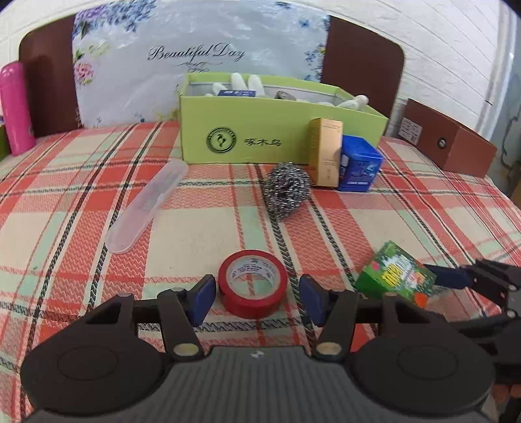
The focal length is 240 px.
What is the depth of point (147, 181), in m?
0.25
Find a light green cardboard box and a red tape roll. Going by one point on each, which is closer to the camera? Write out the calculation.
Light green cardboard box: pixel (221, 129), depth ~ 26.3 cm
Red tape roll: pixel (248, 306), depth ~ 14.2 cm
Depths: 14.2 < 26.3
Closer: red tape roll
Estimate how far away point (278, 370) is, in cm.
5.2
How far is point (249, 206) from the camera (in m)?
0.24
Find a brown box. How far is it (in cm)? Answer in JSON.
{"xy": [453, 146], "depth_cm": 37.0}
